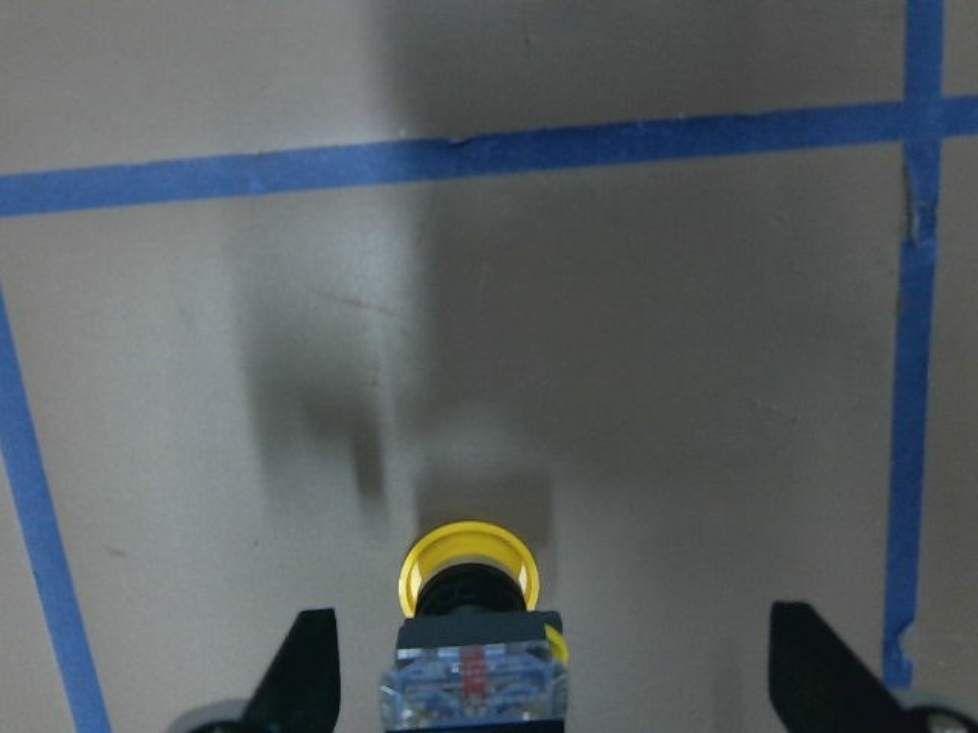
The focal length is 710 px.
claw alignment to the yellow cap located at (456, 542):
23 mm to the left, then 6 mm up.
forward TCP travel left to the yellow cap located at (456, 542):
36 mm.
